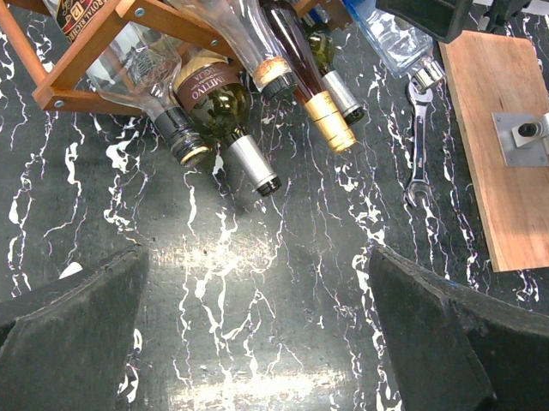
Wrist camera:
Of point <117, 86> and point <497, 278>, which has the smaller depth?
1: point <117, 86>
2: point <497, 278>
1
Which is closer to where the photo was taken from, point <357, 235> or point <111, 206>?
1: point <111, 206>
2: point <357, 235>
1
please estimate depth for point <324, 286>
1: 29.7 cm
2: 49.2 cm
2
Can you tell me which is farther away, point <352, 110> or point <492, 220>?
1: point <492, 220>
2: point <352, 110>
1
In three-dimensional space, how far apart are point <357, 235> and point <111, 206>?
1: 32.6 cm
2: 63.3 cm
1
